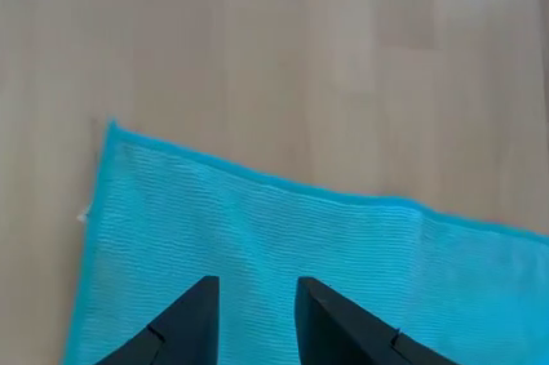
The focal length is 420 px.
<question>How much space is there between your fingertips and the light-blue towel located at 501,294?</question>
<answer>approx 23.6 cm</answer>
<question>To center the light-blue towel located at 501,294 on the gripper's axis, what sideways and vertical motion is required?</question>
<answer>17.2 cm right, 7.9 cm down</answer>
